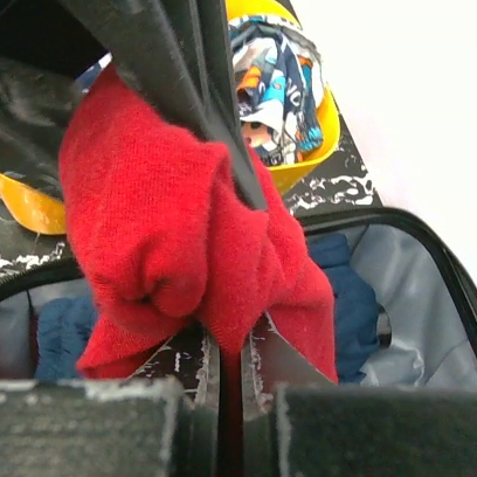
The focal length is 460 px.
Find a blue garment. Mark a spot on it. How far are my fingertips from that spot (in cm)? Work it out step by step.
Where the fingertips would meet: at (234, 306), depth ≈ 14.9 cm
Blue garment: at (355, 306), depth ≈ 36.0 cm
Forward = object depth - fingertip depth = 36.0 - 14.9 = 21.1 cm
Right of the fingertips ≈ 9.3 cm
Down from the fingertips ≈ 2.8 cm
Distance = √(forward² + right² + down²) = √(21.1² + 9.3² + 2.8²) = 23.2 cm
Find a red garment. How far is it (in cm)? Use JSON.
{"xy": [171, 250], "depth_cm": 9.0}
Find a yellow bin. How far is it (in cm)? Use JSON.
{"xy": [241, 1], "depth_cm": 46.0}
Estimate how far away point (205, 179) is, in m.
0.098
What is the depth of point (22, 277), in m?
0.293
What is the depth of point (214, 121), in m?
0.134
